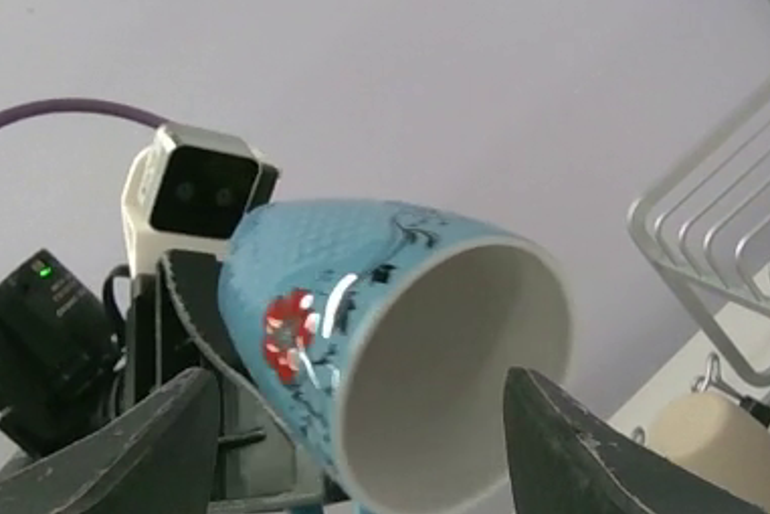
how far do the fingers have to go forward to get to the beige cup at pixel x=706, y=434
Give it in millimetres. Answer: 134 mm from the fingertips.
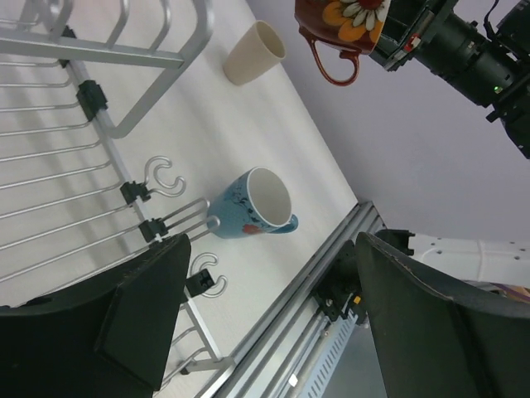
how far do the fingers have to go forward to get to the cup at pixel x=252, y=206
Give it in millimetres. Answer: 159 mm from the fingertips.
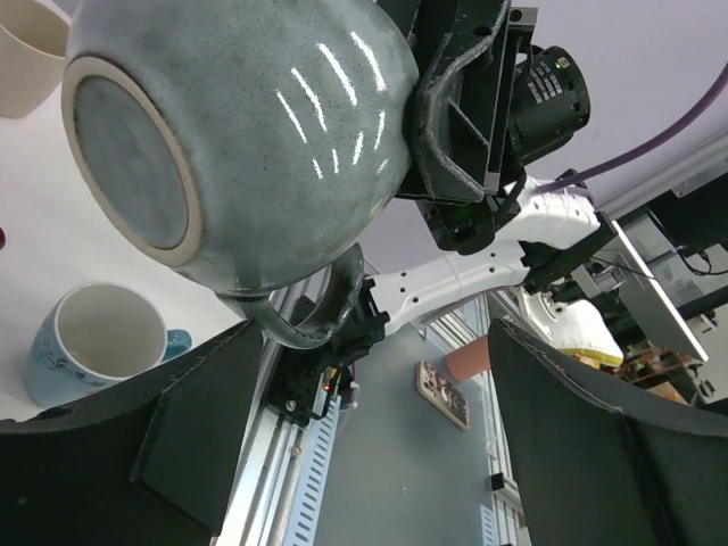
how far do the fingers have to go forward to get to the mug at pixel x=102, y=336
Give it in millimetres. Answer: 115 mm from the fingertips.
